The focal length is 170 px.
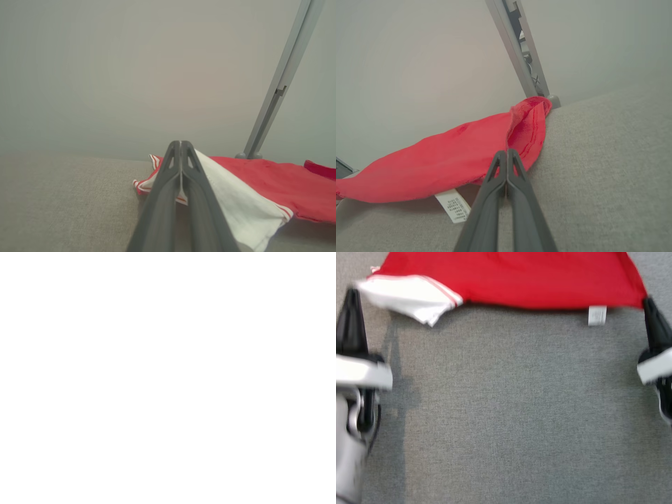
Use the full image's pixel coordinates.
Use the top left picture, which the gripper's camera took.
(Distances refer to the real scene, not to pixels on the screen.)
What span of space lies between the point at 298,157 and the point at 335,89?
0.979ft

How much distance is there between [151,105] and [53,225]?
421mm

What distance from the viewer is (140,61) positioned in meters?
0.497

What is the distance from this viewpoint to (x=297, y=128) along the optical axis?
2.019 feet

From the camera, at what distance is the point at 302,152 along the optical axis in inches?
26.22

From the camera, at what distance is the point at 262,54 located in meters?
0.497

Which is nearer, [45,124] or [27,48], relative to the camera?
[27,48]

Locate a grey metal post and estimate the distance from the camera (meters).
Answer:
[274,94], 0.564 meters

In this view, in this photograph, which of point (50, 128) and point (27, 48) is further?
point (50, 128)

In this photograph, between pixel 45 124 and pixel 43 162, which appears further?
pixel 45 124

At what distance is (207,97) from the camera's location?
0.550 meters

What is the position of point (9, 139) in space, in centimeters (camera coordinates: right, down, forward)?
(-52.0, 4.4, 58.7)

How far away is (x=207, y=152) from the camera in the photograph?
645 millimetres

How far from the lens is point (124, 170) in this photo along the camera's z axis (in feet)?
0.873

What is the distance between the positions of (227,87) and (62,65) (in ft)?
1.577

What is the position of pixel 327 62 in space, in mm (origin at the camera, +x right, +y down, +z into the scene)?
(521, -209, 508)

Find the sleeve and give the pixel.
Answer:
[235, 199]

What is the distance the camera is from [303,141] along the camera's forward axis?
64.2 cm

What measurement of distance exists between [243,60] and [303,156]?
511 mm
